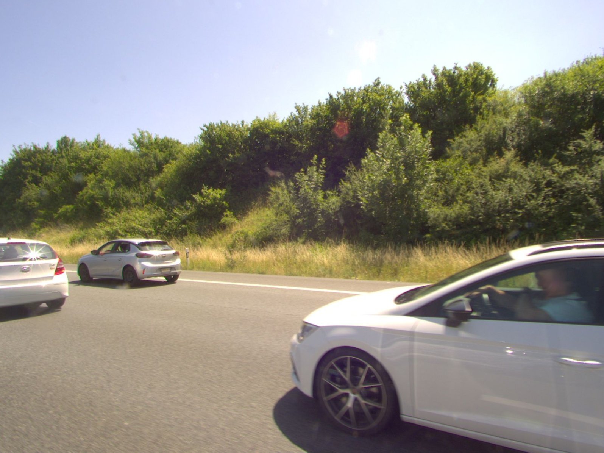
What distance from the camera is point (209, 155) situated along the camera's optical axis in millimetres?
30869

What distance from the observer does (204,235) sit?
25.5m

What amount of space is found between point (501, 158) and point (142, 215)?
86.5ft

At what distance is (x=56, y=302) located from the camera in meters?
7.76

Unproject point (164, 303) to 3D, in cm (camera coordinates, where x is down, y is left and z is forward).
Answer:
(169, 311, 848)

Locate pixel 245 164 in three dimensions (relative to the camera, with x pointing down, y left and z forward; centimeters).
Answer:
(-482, 453, 3005)

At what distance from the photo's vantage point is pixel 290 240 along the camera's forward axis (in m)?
21.7

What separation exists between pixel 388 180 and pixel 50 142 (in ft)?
159

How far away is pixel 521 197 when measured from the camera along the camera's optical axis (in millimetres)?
14064

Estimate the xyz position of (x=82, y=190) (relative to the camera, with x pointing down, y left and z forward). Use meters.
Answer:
(-3.79, 24.22, 41.64)

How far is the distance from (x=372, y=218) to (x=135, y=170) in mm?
27858

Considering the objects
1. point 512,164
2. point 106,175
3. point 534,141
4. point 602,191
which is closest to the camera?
point 602,191

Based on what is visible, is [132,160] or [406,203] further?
[132,160]

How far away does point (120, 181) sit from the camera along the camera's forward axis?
36.7 metres

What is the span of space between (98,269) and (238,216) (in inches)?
592

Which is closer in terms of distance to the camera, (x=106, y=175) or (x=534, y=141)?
(x=534, y=141)

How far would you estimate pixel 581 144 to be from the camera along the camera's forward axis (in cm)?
1585

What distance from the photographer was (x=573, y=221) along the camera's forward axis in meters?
13.6

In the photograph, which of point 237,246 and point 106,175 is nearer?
point 237,246

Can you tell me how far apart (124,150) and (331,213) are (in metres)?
29.2

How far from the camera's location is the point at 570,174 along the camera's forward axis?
14.9 meters

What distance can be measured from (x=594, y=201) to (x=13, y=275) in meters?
15.9

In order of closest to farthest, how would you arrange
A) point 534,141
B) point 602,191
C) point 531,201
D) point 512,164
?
point 602,191, point 531,201, point 512,164, point 534,141
